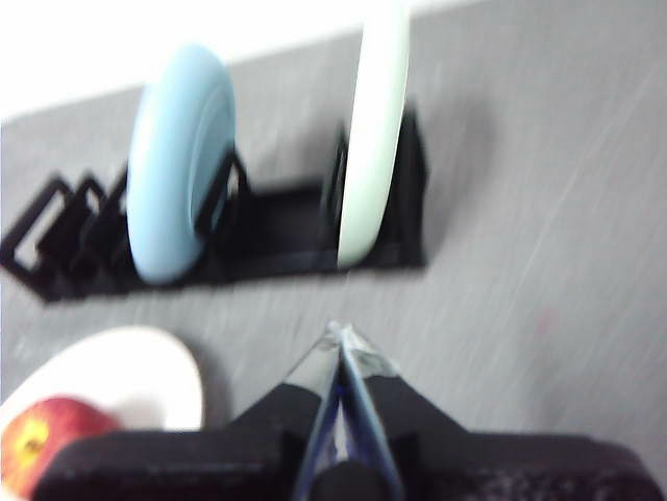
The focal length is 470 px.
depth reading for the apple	294 mm
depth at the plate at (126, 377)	397 mm
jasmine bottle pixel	not in this picture
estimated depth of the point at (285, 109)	622 mm
